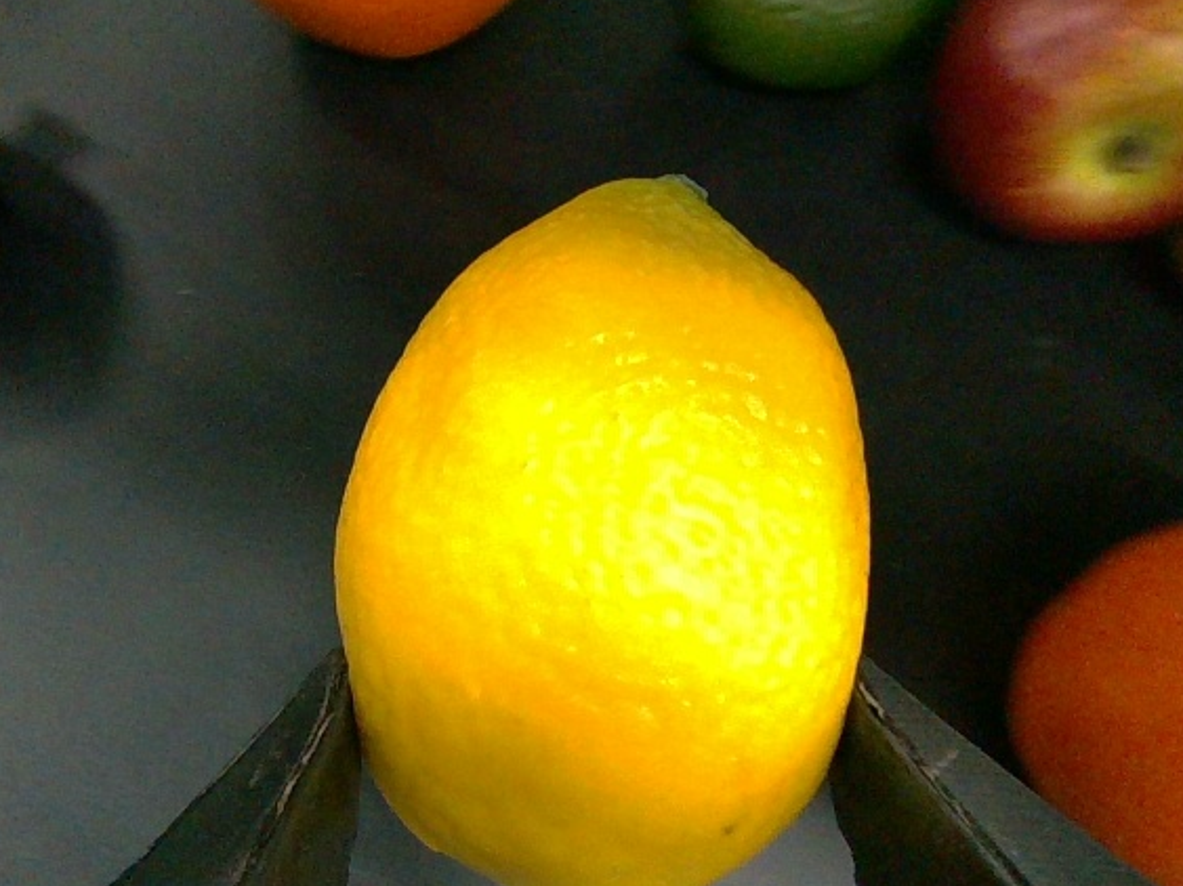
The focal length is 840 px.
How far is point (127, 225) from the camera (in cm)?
24.0
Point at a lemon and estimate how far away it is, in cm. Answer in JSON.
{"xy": [606, 528], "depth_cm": 7.3}
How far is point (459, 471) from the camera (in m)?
0.077
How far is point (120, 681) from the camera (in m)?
0.199
